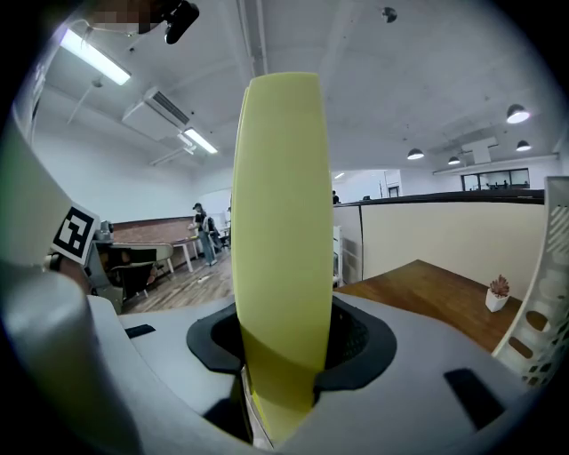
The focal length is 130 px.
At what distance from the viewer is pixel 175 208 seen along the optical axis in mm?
3058

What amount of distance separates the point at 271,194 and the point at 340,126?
14.724 ft

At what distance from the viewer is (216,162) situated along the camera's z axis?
373.7 cm

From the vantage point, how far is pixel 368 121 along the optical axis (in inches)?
109.47

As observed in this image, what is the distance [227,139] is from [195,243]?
3191mm

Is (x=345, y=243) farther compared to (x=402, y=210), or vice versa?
(x=345, y=243)

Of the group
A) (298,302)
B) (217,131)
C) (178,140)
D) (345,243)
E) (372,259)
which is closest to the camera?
(298,302)

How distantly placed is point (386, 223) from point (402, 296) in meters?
0.477

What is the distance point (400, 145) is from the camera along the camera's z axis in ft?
11.198

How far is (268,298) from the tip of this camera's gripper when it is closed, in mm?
59

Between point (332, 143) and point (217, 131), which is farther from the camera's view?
point (332, 143)

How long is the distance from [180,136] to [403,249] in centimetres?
332.8

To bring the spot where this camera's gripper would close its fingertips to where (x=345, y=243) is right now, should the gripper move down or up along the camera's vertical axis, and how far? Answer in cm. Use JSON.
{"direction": "down", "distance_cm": 11.3}

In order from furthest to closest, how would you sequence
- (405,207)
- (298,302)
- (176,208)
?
(176,208) → (405,207) → (298,302)

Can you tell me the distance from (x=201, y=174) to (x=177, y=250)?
255.3cm

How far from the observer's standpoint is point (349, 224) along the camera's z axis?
44.70 inches

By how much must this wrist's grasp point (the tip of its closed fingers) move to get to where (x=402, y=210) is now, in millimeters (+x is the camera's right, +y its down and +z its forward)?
(547, -132, 434)

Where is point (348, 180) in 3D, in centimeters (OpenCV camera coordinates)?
(211.9, -170.5, 465.0)

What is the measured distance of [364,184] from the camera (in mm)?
4633

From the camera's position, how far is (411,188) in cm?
406.8

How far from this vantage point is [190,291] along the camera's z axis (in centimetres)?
180.9

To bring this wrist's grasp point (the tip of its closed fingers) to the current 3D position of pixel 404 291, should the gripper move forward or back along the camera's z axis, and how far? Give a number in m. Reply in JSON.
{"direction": "forward", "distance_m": 0.219}

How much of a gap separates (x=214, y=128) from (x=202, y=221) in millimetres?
2293

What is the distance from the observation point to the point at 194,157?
328.4 centimetres

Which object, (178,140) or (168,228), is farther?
(168,228)

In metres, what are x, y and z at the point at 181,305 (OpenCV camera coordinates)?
(-1.540, 1.111, 1.410)

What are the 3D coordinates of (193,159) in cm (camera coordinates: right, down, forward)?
(-302.2, -206.8, 334.3)
